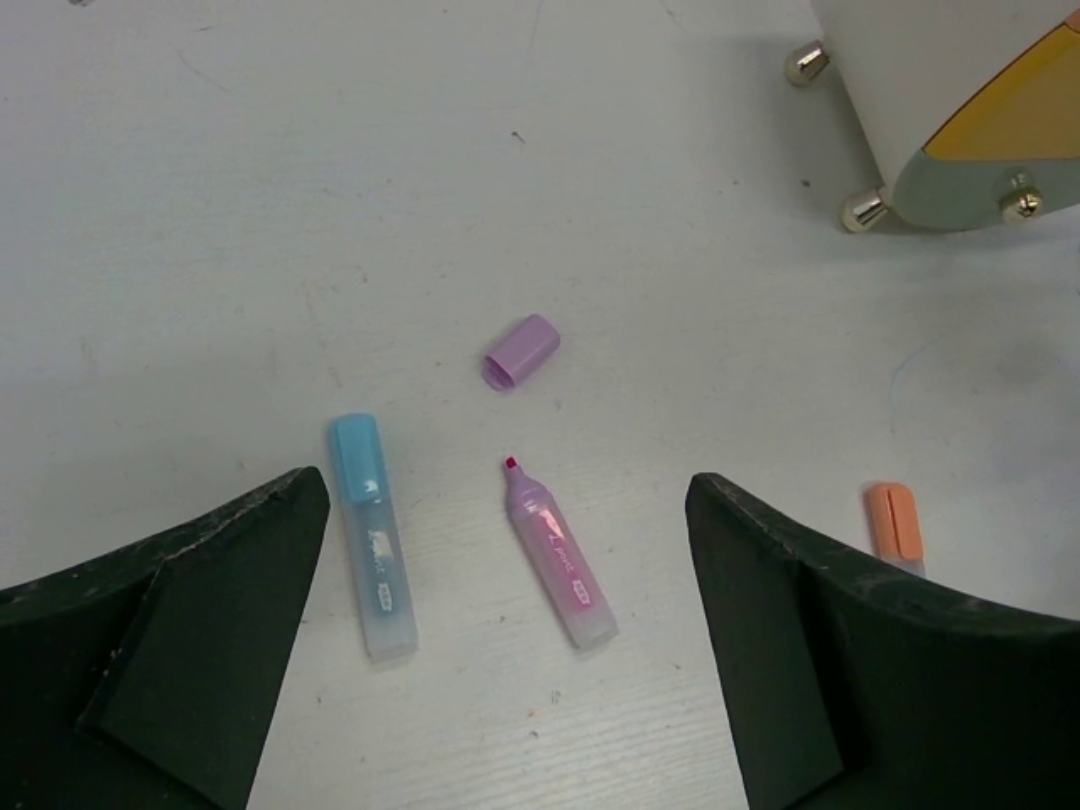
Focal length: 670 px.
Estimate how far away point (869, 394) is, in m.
0.417
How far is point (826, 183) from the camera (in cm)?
46.4
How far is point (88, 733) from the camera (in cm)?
7.2
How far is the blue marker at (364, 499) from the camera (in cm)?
32.0
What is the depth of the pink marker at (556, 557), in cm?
33.3
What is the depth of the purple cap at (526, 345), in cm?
36.6
